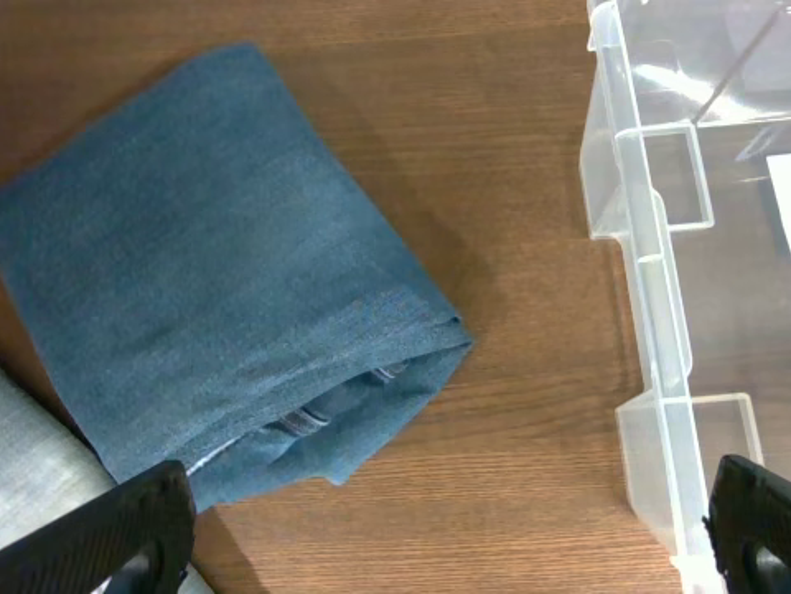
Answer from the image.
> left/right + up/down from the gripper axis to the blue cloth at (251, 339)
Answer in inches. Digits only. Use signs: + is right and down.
(-4.1, 2.5)
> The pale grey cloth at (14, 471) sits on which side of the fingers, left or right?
left
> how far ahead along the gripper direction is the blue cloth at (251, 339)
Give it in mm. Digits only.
162
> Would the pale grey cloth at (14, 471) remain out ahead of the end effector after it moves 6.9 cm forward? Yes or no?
yes
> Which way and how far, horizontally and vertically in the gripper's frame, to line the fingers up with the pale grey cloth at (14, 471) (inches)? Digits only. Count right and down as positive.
(-9.3, 5.3)
